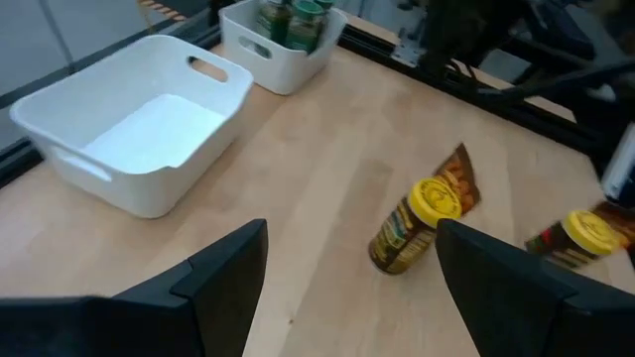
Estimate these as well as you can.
- Given that the empty white tray at (149, 129) won't move, must the green-lidded jars at (297, 23) go left or right to reach it?
= left
- In the image, is the green-lidded jars at (297, 23) down or up with respect to the empty white tray at (149, 129)?
= up
